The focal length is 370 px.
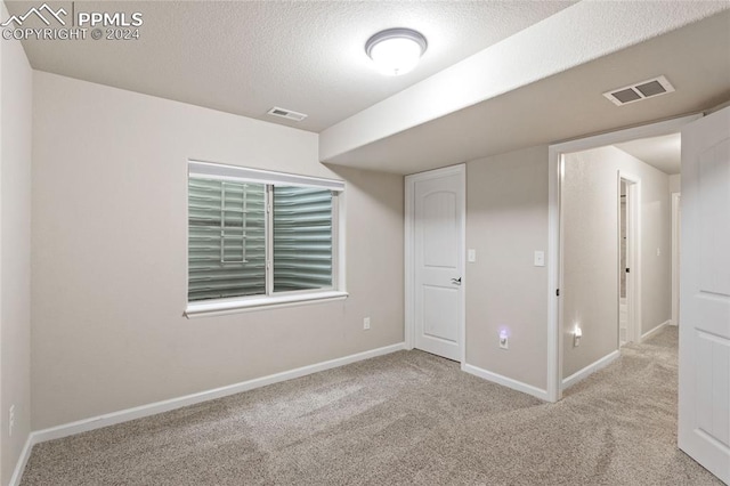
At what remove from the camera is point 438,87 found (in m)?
2.31

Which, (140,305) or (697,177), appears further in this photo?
(140,305)

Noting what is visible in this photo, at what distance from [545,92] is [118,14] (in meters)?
2.13

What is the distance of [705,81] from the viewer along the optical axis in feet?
5.98

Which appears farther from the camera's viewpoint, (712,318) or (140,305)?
(140,305)

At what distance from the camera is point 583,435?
7.81 feet

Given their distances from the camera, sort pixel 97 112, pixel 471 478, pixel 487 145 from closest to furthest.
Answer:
pixel 471 478 < pixel 97 112 < pixel 487 145

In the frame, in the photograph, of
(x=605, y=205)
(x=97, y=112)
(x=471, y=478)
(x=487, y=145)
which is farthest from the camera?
(x=605, y=205)

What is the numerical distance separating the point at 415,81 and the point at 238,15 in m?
1.16

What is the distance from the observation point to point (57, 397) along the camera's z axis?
2.36 metres

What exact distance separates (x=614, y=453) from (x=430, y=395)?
1247 millimetres

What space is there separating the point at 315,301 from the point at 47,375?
6.50 feet

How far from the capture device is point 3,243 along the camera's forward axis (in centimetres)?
169

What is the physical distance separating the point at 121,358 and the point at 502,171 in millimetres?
3335

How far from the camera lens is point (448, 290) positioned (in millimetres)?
3965

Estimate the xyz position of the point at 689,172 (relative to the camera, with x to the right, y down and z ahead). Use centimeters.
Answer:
(188, -41, 216)

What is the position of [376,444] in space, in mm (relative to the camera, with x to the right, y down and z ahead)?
(74, 1240, 2289)

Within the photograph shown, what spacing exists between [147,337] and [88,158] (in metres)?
1.29

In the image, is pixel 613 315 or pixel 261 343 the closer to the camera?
pixel 261 343

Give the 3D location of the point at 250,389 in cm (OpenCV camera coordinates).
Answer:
(-97, 124, 315)

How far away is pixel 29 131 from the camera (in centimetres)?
221

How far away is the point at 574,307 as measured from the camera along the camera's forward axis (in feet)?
10.7

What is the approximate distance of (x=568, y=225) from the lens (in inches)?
125
